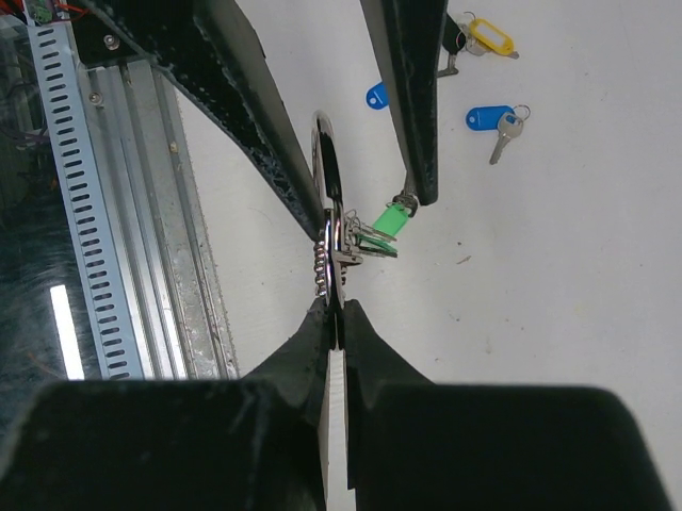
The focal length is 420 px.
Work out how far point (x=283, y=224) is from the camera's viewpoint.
About 15.6 inches from the camera.

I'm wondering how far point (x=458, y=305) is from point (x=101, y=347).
I get 13.5 inches.

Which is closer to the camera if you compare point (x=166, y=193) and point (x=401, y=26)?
Point (x=401, y=26) sits closer.

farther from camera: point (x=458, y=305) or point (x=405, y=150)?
I think point (x=458, y=305).

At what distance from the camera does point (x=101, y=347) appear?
Somewhere near 15.4 inches.

